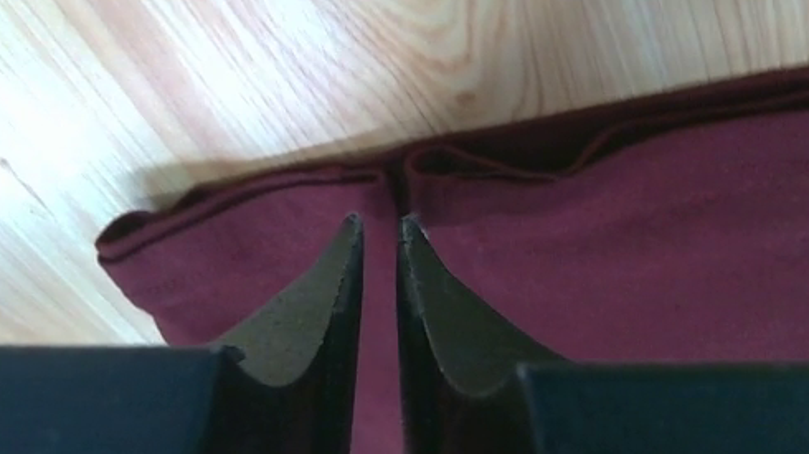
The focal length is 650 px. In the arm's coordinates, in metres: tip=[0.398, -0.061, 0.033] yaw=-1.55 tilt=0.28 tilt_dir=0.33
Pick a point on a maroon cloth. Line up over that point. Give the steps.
Maroon cloth: pixel (714, 222)
Spot straight below the gripper: (383, 200)
Offset right in the picture ≈ 0.083 m
Offset up in the picture ≈ -0.002 m
Picture right, in the arm's axes = (cos(yaw), sin(yaw)) = (cos(-1.55), sin(-1.55)) = (0.021, -1.000)
Picture up, in the arm's axes = (-sin(yaw), cos(yaw)) = (1.000, 0.021)
Move = offset right × picture right + offset up × picture up = 0.083 × (0.021, -1.000) + (-0.002) × (1.000, 0.021) = (0.000, -0.083) m
New position = tip + move = (0.398, -0.061) + (0.000, -0.083) = (0.398, -0.144) m
Length of the move = √(0.000² + (-0.083)²) = 0.083 m
Lined up before the move (within 0.02 m)? 0.083 ≥ 0.02, so no
